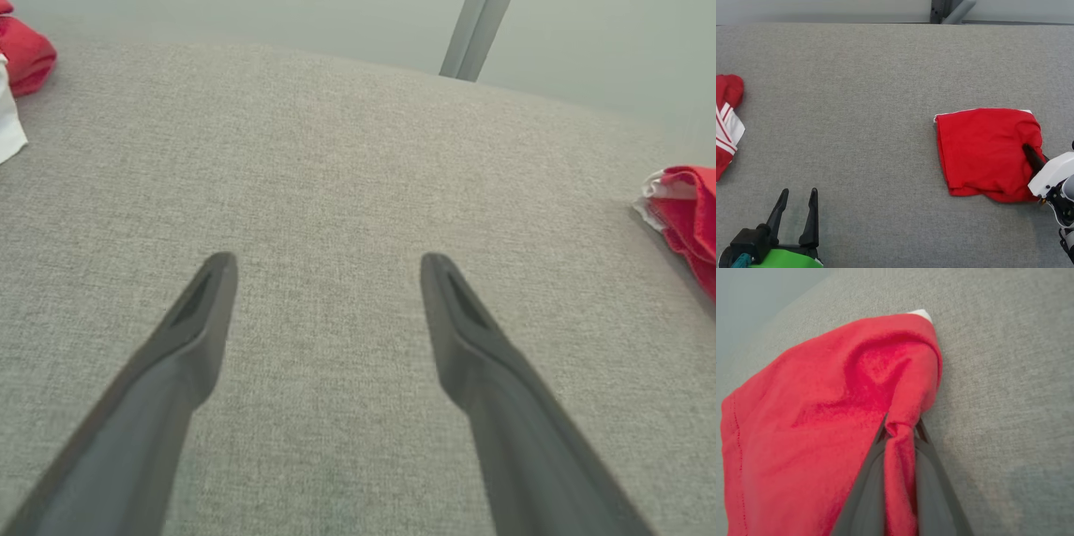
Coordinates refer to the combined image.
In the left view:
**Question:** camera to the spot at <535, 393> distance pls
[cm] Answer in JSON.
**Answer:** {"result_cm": 7.7}

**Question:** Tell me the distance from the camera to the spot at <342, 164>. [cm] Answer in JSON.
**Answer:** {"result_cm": 25.4}

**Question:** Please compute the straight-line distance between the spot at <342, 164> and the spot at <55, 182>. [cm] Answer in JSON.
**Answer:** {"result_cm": 14.4}

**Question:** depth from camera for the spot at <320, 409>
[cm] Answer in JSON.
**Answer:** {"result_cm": 16.2}

